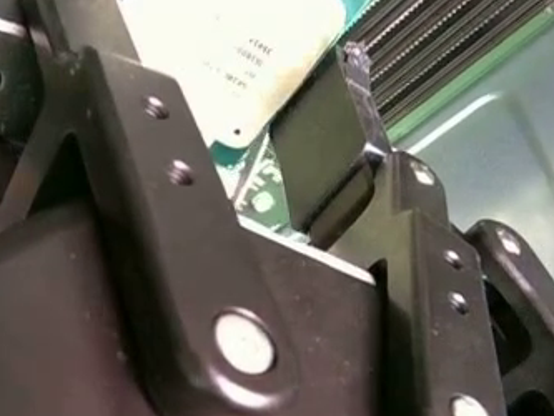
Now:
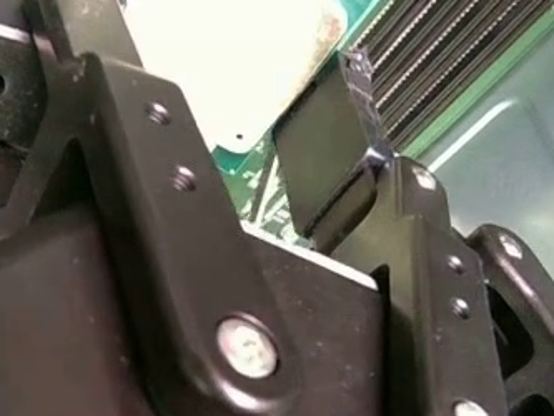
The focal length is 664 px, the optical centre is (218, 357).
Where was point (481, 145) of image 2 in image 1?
[464, 134]
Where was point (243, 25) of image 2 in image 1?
out of view
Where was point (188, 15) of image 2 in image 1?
out of view
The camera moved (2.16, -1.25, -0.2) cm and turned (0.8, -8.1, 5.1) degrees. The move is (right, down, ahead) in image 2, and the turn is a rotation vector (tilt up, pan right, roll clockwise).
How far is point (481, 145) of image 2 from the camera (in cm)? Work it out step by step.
Same point in image 1: (464, 134)
Lens distortion: small
Without the rotation = (464, 134) rotated by (-0.8, 8.1, -5.1) degrees = (553, 104)
Parallax in x = 553 - 481 = 72 px
Pixels from centre = 553 - 218 = 335 px
Depth = (focal length * move right - pixels from centre * move ahead) / parallax = (664 * 2.16 - 335 * (-0.2)) / 72 = (1434.24 - (-67)) / 72 = 1501.24 / 72 = 20.9 cm
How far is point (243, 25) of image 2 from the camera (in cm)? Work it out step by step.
Same point in image 1: out of view, so can't triangulate
Estimated depth ≈ 14.0 cm
